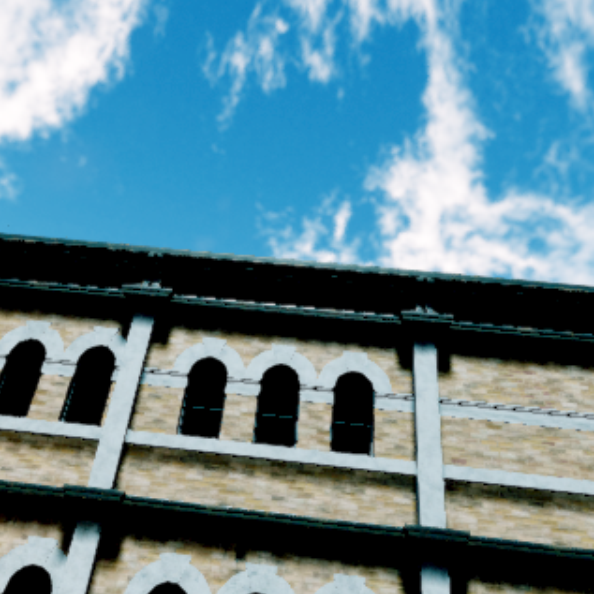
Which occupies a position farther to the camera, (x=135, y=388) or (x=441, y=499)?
(x=135, y=388)

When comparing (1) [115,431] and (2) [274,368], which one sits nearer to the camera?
(1) [115,431]

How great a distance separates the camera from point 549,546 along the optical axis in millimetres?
6933

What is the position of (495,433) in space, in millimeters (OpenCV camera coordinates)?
(2504, 1761, 7843)

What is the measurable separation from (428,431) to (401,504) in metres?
0.95

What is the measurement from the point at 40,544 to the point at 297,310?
429cm

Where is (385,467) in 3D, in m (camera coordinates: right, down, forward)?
(1.05, 2.10, 7.44)

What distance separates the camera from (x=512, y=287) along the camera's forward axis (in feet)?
28.5

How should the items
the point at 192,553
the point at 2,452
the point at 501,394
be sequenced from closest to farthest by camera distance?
the point at 192,553 < the point at 2,452 < the point at 501,394

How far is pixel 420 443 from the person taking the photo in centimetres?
755

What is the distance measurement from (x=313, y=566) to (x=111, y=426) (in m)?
2.94

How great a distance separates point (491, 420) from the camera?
7920mm

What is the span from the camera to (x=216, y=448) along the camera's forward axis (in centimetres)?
744

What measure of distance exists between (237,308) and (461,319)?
10.5 ft

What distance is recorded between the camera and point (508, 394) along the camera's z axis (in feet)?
26.7

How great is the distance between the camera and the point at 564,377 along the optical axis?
8332mm

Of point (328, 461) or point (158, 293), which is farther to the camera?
point (158, 293)

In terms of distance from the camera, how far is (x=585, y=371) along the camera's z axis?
840cm

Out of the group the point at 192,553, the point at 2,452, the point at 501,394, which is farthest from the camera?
the point at 501,394

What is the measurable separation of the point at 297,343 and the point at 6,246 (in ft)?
15.2

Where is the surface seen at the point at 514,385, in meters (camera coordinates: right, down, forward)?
(2.88, 1.20, 8.23)

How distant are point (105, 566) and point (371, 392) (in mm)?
3906

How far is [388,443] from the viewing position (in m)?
7.69
